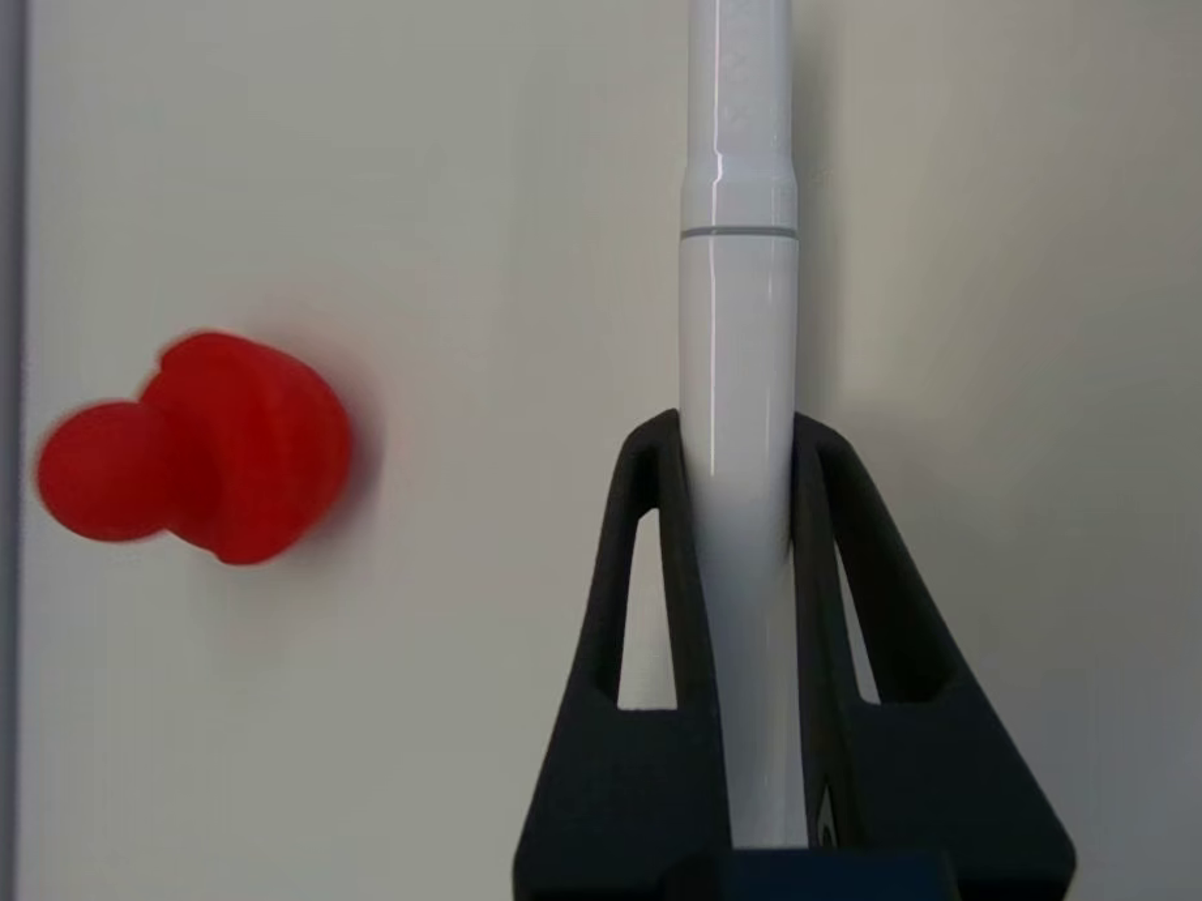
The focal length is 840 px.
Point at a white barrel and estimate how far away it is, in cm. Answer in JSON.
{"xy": [739, 393], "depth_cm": 11.7}
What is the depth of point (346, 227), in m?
0.177
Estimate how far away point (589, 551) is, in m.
0.170
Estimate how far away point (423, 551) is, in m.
0.184
